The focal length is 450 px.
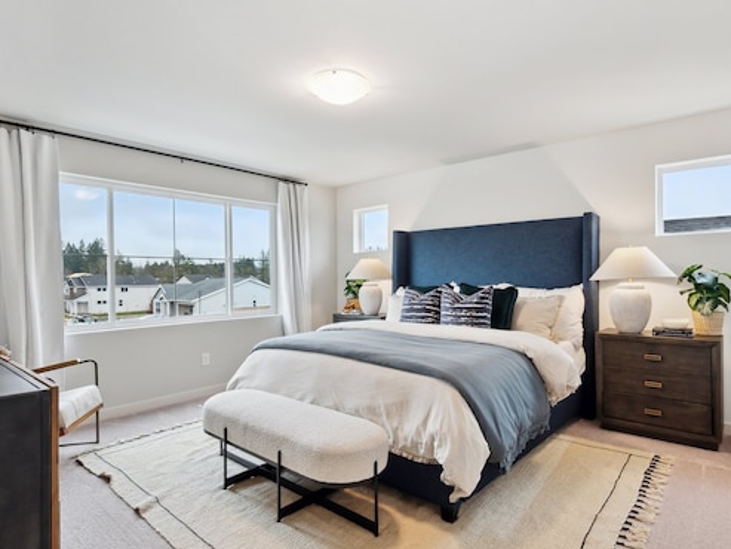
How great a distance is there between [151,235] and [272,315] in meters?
1.58

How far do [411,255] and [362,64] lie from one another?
8.98 ft

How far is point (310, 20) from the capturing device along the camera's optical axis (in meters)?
2.12

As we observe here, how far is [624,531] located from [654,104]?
2774mm

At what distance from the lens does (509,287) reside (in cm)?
381

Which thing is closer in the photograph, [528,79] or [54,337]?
[528,79]

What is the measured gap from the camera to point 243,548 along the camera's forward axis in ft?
6.39

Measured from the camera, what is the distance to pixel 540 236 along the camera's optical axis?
406cm

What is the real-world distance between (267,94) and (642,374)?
3.25m

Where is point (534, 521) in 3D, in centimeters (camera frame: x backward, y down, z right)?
(-211, 118, 81)

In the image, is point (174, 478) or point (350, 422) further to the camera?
point (174, 478)

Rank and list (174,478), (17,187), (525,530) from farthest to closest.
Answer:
1. (17,187)
2. (174,478)
3. (525,530)

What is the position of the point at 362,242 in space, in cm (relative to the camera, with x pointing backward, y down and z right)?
(-580, -41, -4)

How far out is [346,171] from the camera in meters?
5.10

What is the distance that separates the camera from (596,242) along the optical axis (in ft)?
12.4

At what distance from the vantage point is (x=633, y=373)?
322 centimetres

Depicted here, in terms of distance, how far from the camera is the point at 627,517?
2.15 meters

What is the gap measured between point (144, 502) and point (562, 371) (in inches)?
99.6

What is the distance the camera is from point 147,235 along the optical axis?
429 cm

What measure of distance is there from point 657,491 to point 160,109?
12.8 feet

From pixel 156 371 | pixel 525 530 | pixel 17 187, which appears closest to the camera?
pixel 525 530

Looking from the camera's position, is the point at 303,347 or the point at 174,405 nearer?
the point at 303,347

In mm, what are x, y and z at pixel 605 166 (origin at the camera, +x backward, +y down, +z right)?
(-3811, -913, 2045)
